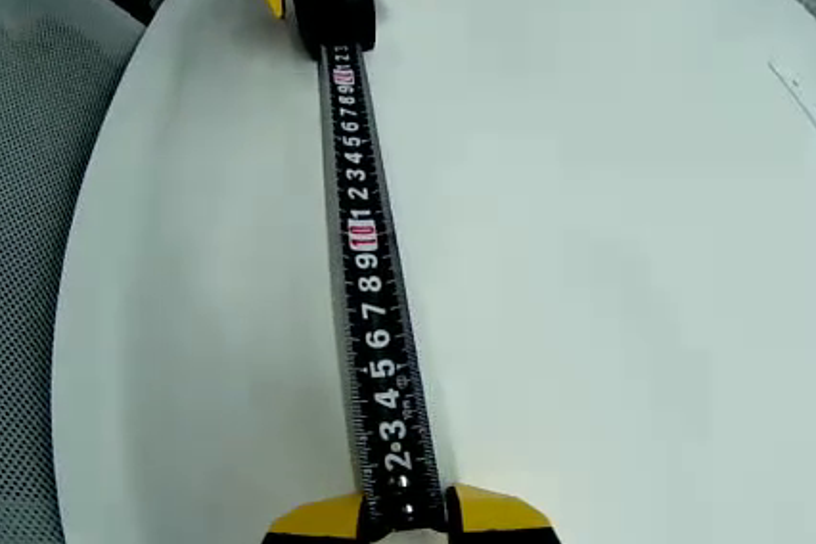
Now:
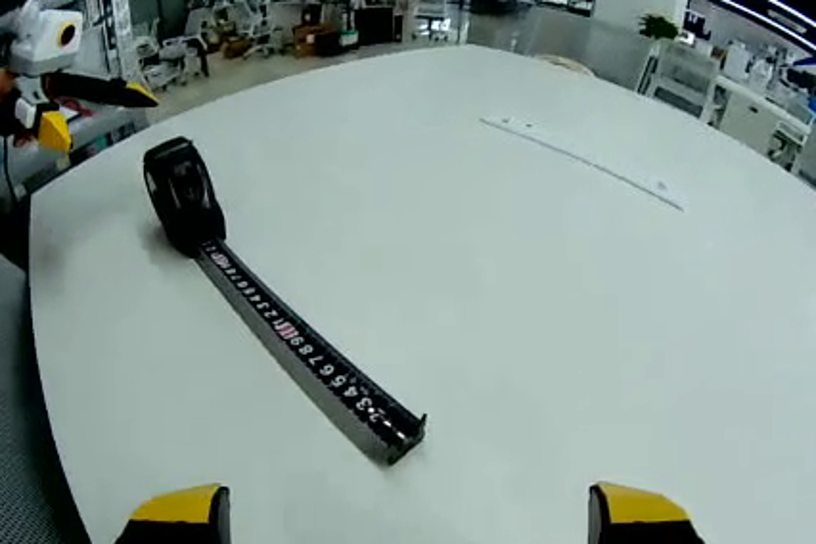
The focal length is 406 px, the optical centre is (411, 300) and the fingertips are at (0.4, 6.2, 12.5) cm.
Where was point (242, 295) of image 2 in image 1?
[337, 142]
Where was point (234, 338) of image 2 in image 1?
[306, 186]
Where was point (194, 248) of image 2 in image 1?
[317, 47]
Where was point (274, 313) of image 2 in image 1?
[365, 195]
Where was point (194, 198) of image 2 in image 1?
out of view
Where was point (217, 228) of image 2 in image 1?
[361, 32]
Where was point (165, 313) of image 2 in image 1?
[257, 124]
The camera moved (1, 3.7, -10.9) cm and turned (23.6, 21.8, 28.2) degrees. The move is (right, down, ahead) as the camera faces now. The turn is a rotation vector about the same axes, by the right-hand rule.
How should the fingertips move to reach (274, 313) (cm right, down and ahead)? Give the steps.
In image 1: (365, 195)
Lens distortion: small
Without the rotation = (365, 195) rotated by (-23.6, -21.8, -28.2) degrees = (189, 439)
Parallax in y = 439 - 313 = 126 px
Pixels from centre = 439 - 300 = 139 px
Depth = (focal length * move down - pixels from centre * move ahead) / parallax = (406 * 3.7 - 139 * (-10.9)) / 126 = (1502.2 - (-1515.1)) / 126 = 3017.3 / 126 = 23.9 cm
Right of the camera ≈ -8.4 cm
Down from the camera ≈ 0.8 cm
Offset = (right, down, depth) - fingertips = (-8.4, 0.8, 23.9) - (0.4, 6.2, 12.5) = (-8.8, -5.4, 11.4) cm
If I closed now, would that point be between the fingertips? no
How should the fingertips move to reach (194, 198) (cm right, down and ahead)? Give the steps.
In image 1: out of view, so can't triangulate
Depth ≈ 27.4 cm
Right of the camera ≈ -16.7 cm
Down from the camera ≈ -7.9 cm
Offset = (right, down, depth) - fingertips = (-16.7, -7.9, 27.4) - (0.4, 6.2, 12.5) = (-17.1, -14.1, 14.9) cm
If I closed now, would that point be between the fingertips? no
